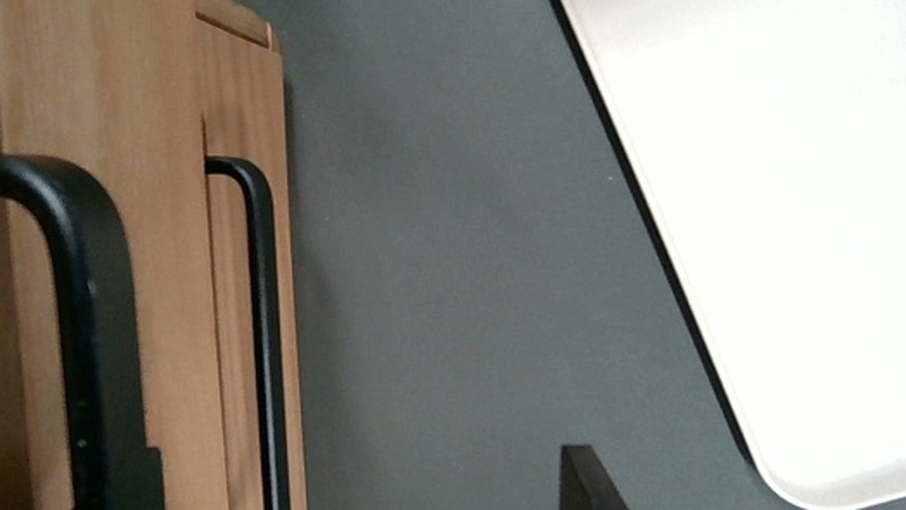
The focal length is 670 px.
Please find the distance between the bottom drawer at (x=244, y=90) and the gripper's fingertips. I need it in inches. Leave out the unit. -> 8
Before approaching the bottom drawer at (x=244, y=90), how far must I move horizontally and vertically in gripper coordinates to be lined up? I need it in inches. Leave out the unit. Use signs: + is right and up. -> -3, 4
